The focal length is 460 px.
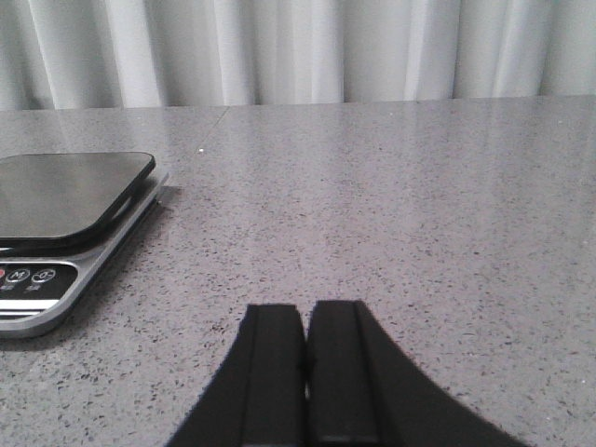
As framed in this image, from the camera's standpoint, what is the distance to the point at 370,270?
0.932 feet

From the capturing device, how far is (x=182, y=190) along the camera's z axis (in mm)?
405

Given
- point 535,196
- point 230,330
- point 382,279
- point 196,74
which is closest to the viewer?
point 230,330

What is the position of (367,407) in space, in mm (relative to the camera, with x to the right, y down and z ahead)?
(12, 32, 75)

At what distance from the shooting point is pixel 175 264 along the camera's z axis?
0.980 feet

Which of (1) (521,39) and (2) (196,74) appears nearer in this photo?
(1) (521,39)

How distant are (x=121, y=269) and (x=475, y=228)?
9.54 inches

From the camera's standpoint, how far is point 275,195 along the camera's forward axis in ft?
1.280

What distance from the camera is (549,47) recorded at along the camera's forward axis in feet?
2.130

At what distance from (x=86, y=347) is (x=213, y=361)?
6.8cm

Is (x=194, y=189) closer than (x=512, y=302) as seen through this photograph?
No

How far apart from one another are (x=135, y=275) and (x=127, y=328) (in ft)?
0.165

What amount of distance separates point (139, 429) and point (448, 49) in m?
0.622

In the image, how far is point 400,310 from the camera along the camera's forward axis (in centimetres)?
25.0

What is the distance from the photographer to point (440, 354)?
220 mm

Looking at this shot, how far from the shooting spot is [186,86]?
714 mm

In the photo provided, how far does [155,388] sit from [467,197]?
0.274 meters

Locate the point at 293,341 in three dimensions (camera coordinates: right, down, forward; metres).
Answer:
(0.000, 0.025, 0.091)

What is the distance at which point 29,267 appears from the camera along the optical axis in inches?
10.26

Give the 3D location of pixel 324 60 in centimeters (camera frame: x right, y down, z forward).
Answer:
(4.2, -21.7, 65.3)

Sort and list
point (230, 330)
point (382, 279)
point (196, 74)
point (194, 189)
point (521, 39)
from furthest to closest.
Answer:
point (196, 74), point (521, 39), point (194, 189), point (382, 279), point (230, 330)

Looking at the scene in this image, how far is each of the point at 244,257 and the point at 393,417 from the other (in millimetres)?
241

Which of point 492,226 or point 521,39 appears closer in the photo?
point 492,226
